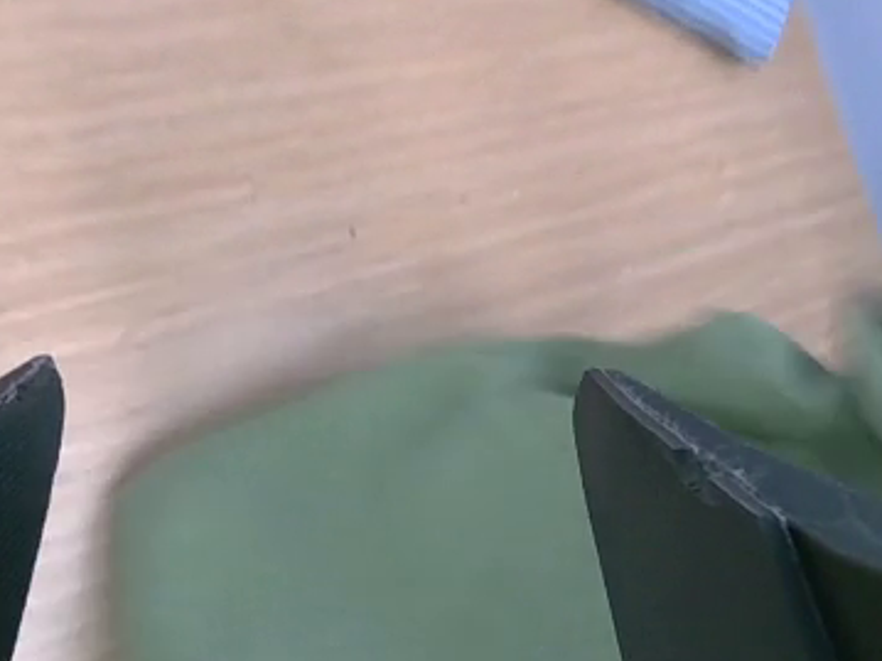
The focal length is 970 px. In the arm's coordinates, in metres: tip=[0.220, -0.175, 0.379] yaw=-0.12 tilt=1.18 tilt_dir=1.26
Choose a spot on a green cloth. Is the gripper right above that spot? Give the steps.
Green cloth: pixel (372, 632)
Where the gripper would land: (21, 470)
Error right in the image ≈ 0.161 m
Error up in the image ≈ -0.075 m
Image right, in the arm's axes = (cos(yaw), sin(yaw)) = (cos(-0.12), sin(-0.12)) = (0.993, -0.120)
Image up, in the arm's axes = (-sin(yaw), cos(yaw)) = (0.120, 0.993)
Move = error right × image right + error up × image up = 0.161 × (0.993, -0.120) + (-0.075) × (0.120, 0.993) = (0.151, -0.094) m
New position = tip + move = (0.220, -0.175) + (0.151, -0.094) = (0.371, -0.269) m
Distance to move = √(0.151² + (-0.094)²) = 0.178 m
Lined up (within 0.02 m)? 0.178 ≥ 0.02, so no
